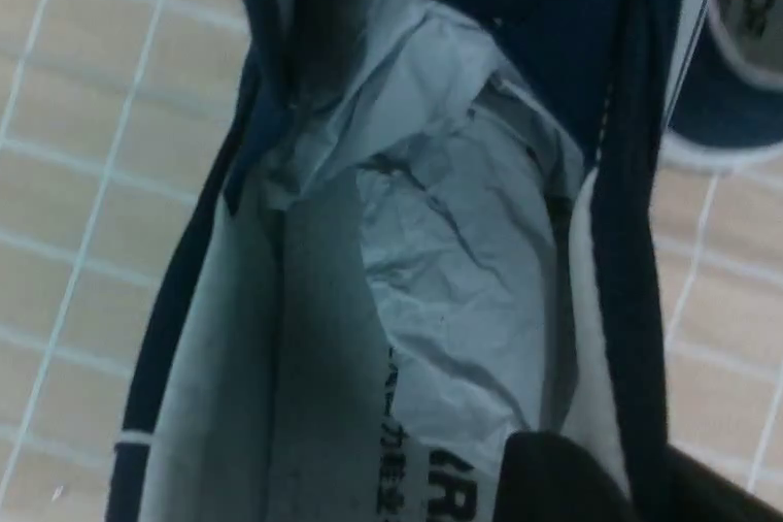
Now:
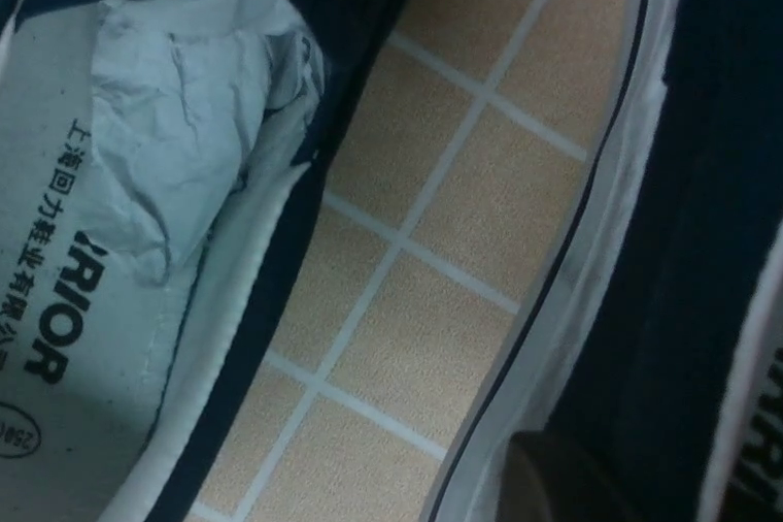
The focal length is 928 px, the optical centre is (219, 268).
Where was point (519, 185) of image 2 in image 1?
hidden
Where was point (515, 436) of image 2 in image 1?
on the gripper
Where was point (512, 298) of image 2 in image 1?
out of view
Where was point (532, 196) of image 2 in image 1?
hidden
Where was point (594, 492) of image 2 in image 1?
on the gripper
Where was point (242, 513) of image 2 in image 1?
out of view
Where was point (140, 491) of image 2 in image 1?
out of view
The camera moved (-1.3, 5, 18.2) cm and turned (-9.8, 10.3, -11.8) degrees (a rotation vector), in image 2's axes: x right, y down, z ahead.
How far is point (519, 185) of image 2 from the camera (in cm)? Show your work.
Same point in image 1: hidden, so can't triangulate
Depth by eye ≈ 22.4 cm
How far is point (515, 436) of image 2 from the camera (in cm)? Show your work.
Same point in image 1: it moves with the camera, so can't triangulate
Depth by eye ≈ 11.2 cm
